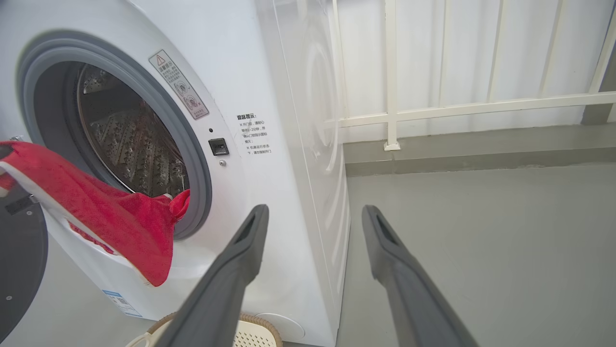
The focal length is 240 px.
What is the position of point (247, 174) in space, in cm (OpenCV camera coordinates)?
(-7.0, 0.4, 27.6)

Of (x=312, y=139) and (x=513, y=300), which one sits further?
(x=513, y=300)

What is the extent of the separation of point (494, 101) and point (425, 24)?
0.40 m

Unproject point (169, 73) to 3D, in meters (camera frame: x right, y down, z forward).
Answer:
(-0.149, -0.107, 0.252)

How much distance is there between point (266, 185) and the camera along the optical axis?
0.908 feet

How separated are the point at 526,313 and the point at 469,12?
938mm

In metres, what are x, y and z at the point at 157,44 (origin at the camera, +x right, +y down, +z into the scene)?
(-0.153, -0.131, 0.237)

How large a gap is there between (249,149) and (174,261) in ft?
1.02

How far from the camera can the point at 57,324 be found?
622 millimetres

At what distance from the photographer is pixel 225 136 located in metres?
0.28

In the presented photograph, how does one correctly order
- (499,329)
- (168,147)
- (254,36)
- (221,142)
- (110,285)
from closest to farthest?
(254,36), (221,142), (499,329), (110,285), (168,147)

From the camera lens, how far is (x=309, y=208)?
31.1 centimetres

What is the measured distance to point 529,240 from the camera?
1.891 ft

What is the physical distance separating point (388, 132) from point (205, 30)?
0.90m

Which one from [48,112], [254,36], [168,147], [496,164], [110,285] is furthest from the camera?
[496,164]

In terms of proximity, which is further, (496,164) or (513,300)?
(496,164)

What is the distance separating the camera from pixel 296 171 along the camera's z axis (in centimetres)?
27.1

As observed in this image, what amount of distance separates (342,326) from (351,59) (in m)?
0.89

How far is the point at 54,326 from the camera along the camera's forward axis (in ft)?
2.01

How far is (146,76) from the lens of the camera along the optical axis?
0.26 m

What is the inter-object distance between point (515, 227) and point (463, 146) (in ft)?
1.36

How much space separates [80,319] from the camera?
2.048ft
